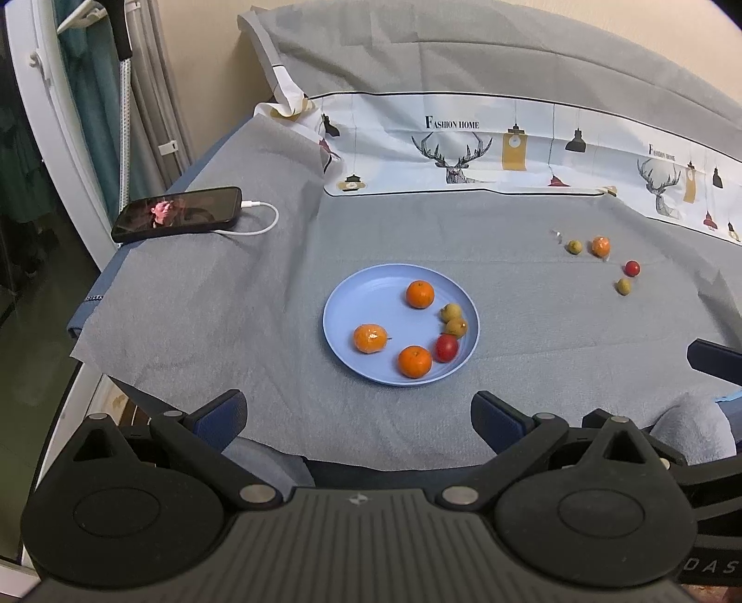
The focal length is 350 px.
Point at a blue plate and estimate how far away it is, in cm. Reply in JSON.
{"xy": [353, 302], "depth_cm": 46.8}
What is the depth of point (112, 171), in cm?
70.9
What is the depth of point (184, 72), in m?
0.767
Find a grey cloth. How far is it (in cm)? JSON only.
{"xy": [209, 316], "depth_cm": 30.4}
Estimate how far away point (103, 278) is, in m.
0.297
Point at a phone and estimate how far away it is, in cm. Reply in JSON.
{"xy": [179, 214], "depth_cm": 34.9}
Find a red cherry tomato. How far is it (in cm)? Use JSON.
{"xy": [446, 348], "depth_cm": 39.3}
